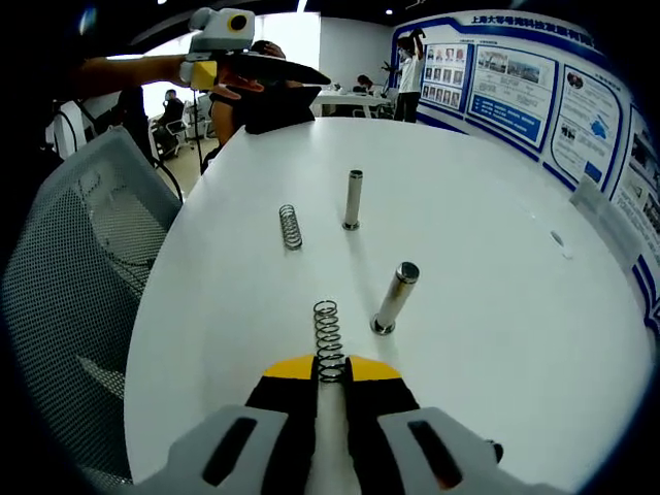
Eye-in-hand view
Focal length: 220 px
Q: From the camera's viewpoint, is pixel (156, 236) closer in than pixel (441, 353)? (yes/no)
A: No
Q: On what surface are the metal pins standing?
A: A white tabletop
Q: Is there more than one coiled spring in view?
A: Yes, there is more than one coiled spring in view.
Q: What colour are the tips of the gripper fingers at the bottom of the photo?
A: The tips of the gripper fingers are yellow.
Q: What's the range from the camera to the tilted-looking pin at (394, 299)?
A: About 4.3 inches
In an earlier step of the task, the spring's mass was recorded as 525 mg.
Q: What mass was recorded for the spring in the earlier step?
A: 525 mg
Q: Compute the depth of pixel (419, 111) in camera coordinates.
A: About 115.9 inches
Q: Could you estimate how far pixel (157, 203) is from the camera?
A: About 8.5 inches
